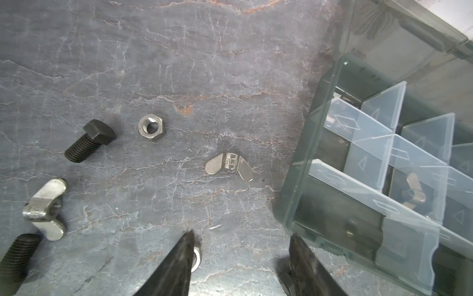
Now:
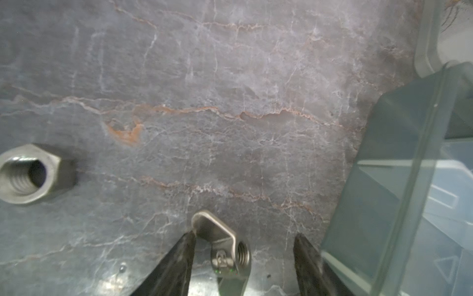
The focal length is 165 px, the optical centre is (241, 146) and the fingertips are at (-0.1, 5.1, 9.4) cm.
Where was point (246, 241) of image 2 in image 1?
[249, 161]
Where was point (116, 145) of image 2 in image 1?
[181, 116]
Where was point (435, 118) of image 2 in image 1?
[333, 81]
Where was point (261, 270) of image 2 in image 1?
[259, 177]
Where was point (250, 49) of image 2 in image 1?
[241, 63]
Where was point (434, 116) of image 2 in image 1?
[332, 80]
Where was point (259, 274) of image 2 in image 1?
[257, 179]
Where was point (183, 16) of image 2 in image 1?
[206, 52]
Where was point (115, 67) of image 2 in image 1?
[177, 80]
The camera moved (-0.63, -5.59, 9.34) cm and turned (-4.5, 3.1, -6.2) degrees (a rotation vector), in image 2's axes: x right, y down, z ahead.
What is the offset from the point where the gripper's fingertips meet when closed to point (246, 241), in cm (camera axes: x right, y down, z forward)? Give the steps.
In image 1: (249, 161)
Lens distortion: small
Without the rotation = (249, 161) rotated by (4.5, -3.1, 6.2) degrees = (239, 148)
Parallax in y = 148 - 241 = -93 px
Pixels from centre = 148 - 146 = 2 px
Depth = (focal length * move down - pixels from centre * move ahead) / parallax = (165 * (-5.59) - 2 * 9.34) / (-93) = (-922.35 - 18.68) / (-93) = -941.03 / (-93) = 10.1 cm
Right of the camera ≈ 0.3 cm
Down from the camera ≈ 5.5 cm
From the fingertips = (right, down, depth) - fingertips = (0.3, 5.5, 10.1) - (-0.1, 5.1, 9.4) = (0.4, 0.4, 0.7) cm
Between the fingers? yes
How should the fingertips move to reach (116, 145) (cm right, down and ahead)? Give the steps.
In image 1: (181, 116)
Lens distortion: small
Without the rotation = (181, 116) rotated by (4.5, -3.1, 6.2) degrees = (174, 94)
Parallax in x = 174 - 116 = 58 px
Pixels from centre = 174 - 241 = -67 px
Depth = (focal length * move right - pixels from centre * move ahead) / parallax = (165 * (-0.63) - (-67) * 9.34) / 58 = (-103.95 - (-625.78)) / 58 = 521.83 / 58 = 9.0 cm
Right of the camera = (x - centre x) * depth / focal length = (116 - 241) * 9.0 / 165 = -6.8 cm
Down from the camera = (y - centre y) * depth / focal length = (145 - 146) * 9.0 / 165 = -0.1 cm
From the fingertips = (right, down, depth) - fingertips = (-6.8, -0.1, 9.0) - (-0.1, 5.1, 9.4) = (-6.7, -5.2, -0.4) cm
Between the fingers? no
